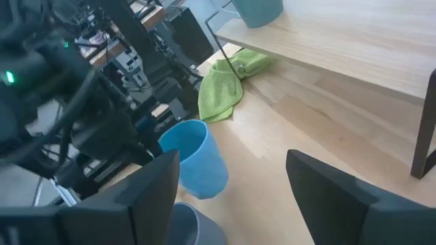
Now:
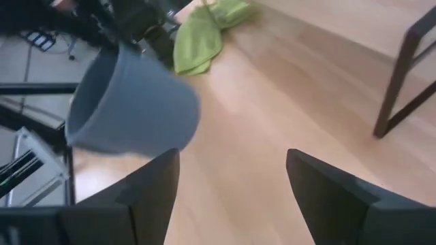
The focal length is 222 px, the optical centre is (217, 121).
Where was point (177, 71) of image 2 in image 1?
[202, 118]
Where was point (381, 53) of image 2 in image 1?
[408, 94]
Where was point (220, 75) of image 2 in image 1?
[243, 120]
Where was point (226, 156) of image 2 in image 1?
[255, 201]
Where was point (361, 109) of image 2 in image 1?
[392, 148]
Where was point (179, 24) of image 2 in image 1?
[202, 76]
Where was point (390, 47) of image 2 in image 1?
[415, 89]
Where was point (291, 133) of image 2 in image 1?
hidden
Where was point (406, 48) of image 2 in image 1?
[433, 89]
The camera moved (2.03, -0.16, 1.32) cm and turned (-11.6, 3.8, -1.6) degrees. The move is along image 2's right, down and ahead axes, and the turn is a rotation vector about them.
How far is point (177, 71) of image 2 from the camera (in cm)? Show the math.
In image 1: (202, 118)
Lens distortion: small
With the camera's turn undone = (202, 118) rotated by (11.6, -3.8, 1.6) degrees = (187, 71)
Disparity in x = 187 − 177 = 10 px
Pixels from centre = 187 − 217 = -30 px
Depth = (focal length × move right − pixels from centre × move ahead) / disparity = (222 × 2.03 − (-30) × 1.32) / 10 = (450.66 − (-39.6)) / 10 = 490.26 / 10 = 49.0 cm
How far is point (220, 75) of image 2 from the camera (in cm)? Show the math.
In image 1: (243, 120)
Lens distortion: small
With the camera's turn undone = (243, 120) rotated by (11.6, -3.8, 1.6) degrees = (229, 75)
Disparity in x = 229 − 220 = 9 px, too small to triangulate
Depth by eye ≈ 46.9 cm
